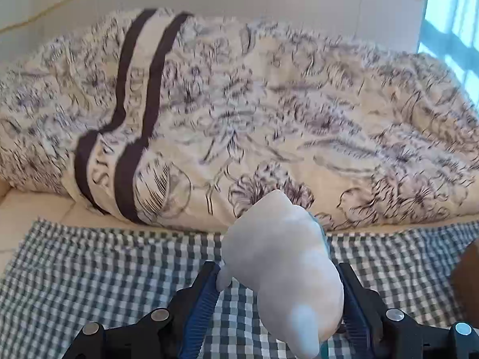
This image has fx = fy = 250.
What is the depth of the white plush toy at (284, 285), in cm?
9.8
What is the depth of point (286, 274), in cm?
8.6
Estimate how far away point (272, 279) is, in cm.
8.8
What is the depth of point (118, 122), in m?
0.46
